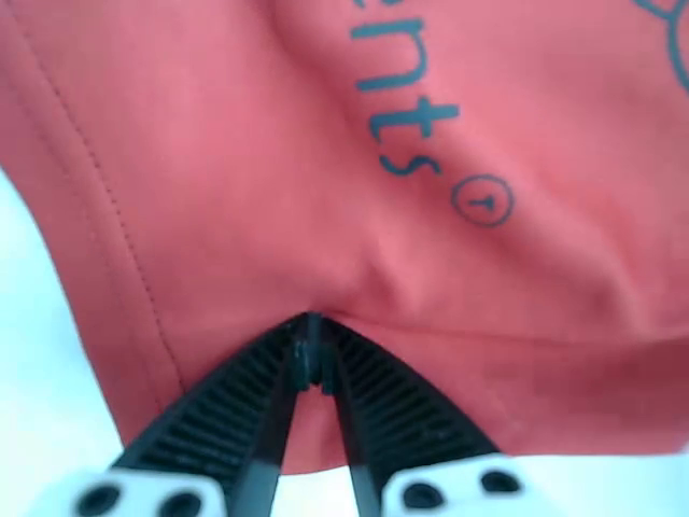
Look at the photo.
Need depth of the spot at pixel <575, 421> from the camera. Answer: 13.7 cm.
How long would a straight line from the spot at pixel <145, 460> to the spot at pixel <376, 228> be? Answer: 6.8 cm.
Does the spot at pixel <191, 352> appear closer to the camera than the spot at pixel <141, 448> in this picture? Return a boolean. Answer: False
is the spot at pixel <376, 228> nearer to camera compared to the spot at pixel <145, 460>
Return a boolean. Answer: False
Say the depth of the spot at pixel <526, 452>. Answer: 13.9 cm.
If I'm looking through this camera, how far away is the spot at pixel <297, 339>? Answer: 11.4 cm.
Not the pixel distance, the real one: how far is the spot at pixel <575, 421> from the spot at pixel <526, 452>? Answer: 1.6 cm.
Let me check the distance from the spot at pixel <141, 448> to the spot at pixel <191, 352>. Answer: 4.0 cm.
